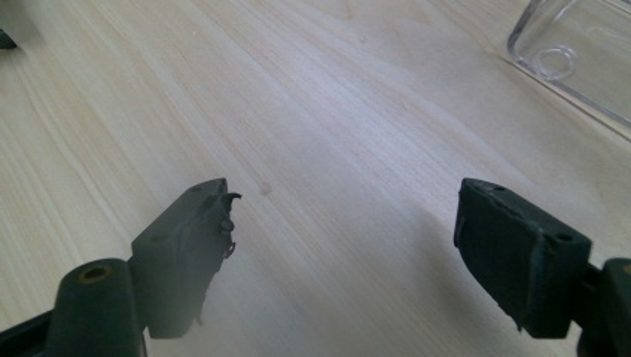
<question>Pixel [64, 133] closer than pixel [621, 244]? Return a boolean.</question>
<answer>false</answer>
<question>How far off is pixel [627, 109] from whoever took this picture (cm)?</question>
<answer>12.5</answer>
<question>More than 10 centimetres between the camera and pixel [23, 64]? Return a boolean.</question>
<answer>true</answer>
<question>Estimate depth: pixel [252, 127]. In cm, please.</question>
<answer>15.6</answer>
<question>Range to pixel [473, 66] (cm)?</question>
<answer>14.1</answer>
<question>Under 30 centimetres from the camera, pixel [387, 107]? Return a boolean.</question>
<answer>true</answer>
